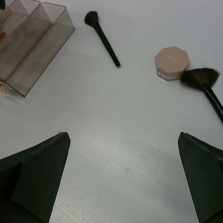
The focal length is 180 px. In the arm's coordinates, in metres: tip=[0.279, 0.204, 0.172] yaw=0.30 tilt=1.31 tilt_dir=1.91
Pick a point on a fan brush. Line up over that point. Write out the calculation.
Fan brush: pixel (212, 99)
Going straight down, the gripper lands at: (137, 168)
Error right in the picture ~ 0.139 m
Error up in the picture ~ 0.115 m
Picture right, in the arm's axes = (cos(yaw), sin(yaw)) = (cos(0.30), sin(0.30)) = (0.955, 0.296)
Picture up, in the arm's axes = (-sin(yaw), cos(yaw)) = (-0.296, 0.955)
Move = error right * picture right + error up * picture up = 0.139 * (0.955, 0.296) + 0.115 * (-0.296, 0.955) = (0.099, 0.151) m
Goal = tip + move = (0.279, 0.204) + (0.099, 0.151) = (0.378, 0.355) m
Distance to move = sqrt(0.099**2 + 0.151**2) = 0.181 m
Lined up to begin with (within 0.02 m)? 0.181 >= 0.02, so no
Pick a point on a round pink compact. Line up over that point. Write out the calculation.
Round pink compact: pixel (172, 62)
Going straight down, the gripper lands at: (137, 168)
Error right in the picture ~ 0.076 m
Error up in the picture ~ 0.191 m
Picture right, in the arm's axes = (cos(yaw), sin(yaw)) = (cos(0.30), sin(0.30)) = (0.955, 0.296)
Picture up, in the arm's axes = (-sin(yaw), cos(yaw)) = (-0.296, 0.955)
Move = error right * picture right + error up * picture up = 0.076 * (0.955, 0.296) + 0.191 * (-0.296, 0.955) = (0.016, 0.205) m
Goal = tip + move = (0.279, 0.204) + (0.016, 0.205) = (0.295, 0.409) m
Distance to move = sqrt(0.016**2 + 0.205**2) = 0.206 m
Lined up to begin with (within 0.02 m)? 0.206 >= 0.02, so no
